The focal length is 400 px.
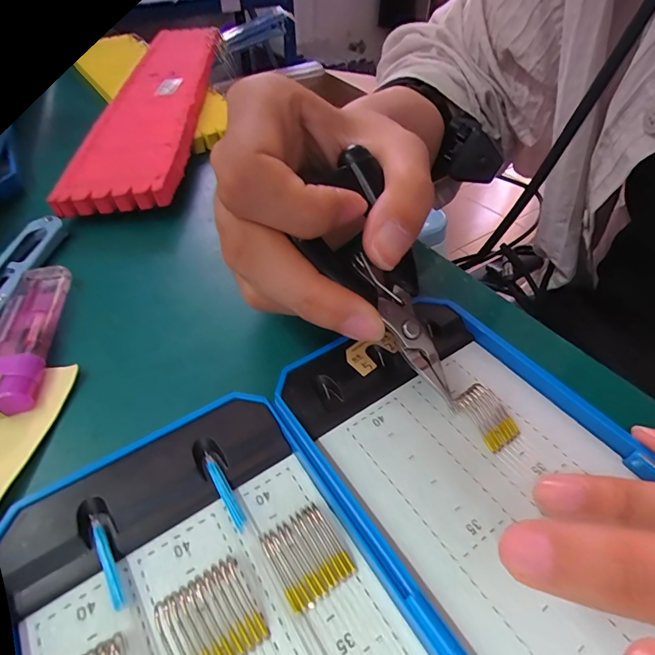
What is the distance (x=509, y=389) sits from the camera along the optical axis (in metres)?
0.15

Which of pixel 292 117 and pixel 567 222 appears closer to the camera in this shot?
pixel 292 117

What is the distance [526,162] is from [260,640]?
0.41 meters

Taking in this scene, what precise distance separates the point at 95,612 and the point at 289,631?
50 mm

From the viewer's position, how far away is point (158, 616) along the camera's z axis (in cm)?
9.9

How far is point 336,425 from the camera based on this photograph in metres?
0.14

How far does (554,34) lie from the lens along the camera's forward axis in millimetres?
249

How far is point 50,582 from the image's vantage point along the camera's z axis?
107 millimetres

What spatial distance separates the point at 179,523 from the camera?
0.12 metres

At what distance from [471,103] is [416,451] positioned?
0.28m

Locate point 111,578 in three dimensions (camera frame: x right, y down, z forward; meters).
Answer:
(-0.056, 0.065, 0.104)

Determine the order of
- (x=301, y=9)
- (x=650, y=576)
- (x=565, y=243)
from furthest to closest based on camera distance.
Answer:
(x=301, y=9)
(x=565, y=243)
(x=650, y=576)

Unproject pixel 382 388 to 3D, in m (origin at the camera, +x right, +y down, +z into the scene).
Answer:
(0.020, 0.022, 0.149)

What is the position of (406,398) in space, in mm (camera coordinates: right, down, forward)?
(29, 26, 148)

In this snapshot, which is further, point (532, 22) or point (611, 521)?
point (532, 22)

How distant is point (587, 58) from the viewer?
21.0cm

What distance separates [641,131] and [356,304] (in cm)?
18.4

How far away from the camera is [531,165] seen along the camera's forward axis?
38.0 cm

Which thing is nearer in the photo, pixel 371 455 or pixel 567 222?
pixel 371 455

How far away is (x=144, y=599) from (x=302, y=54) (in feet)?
8.49

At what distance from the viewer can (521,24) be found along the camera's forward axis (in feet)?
0.84

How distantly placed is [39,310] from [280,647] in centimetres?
16.2

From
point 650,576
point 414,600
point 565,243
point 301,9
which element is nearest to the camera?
point 650,576
